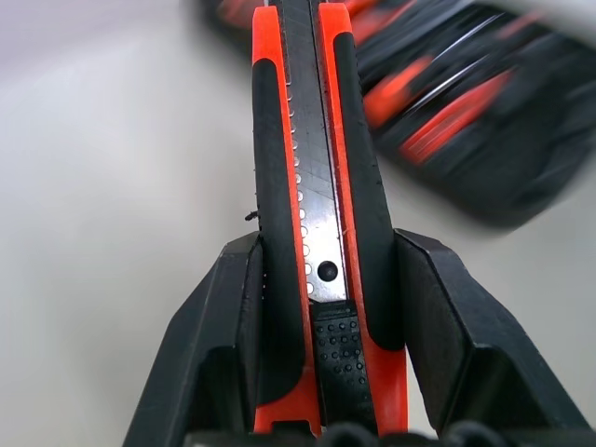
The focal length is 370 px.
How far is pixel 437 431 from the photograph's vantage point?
0.228 feet

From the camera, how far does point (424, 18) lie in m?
0.29

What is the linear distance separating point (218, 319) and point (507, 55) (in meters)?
0.31

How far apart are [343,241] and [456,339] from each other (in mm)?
40

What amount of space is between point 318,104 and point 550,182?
0.563 feet

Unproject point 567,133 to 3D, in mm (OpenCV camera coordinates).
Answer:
(177, -60, 240)

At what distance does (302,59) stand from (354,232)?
0.189 ft

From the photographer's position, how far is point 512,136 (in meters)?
0.24

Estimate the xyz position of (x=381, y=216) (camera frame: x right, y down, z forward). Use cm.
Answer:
(2.1, -0.2, 9.5)

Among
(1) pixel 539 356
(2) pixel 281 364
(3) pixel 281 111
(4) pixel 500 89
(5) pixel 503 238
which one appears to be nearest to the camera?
(1) pixel 539 356

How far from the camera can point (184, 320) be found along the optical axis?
6.6 cm

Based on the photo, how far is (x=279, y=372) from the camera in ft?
0.28

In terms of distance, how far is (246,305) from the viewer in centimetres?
6.8

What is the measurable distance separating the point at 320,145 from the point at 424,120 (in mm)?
152

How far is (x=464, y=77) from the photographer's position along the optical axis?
25.8cm

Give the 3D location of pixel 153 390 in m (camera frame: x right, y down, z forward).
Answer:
(-0.023, 0.026, 0.058)

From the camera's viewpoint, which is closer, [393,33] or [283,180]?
[283,180]

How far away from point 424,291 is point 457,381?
1.8 cm

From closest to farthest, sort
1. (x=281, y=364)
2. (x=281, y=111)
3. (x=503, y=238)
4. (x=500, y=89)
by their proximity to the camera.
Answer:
(x=281, y=364), (x=281, y=111), (x=503, y=238), (x=500, y=89)

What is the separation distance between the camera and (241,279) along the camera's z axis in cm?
7.2

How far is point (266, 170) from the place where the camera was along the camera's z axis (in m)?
0.10

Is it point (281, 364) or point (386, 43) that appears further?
point (386, 43)

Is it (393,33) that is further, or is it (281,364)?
(393,33)
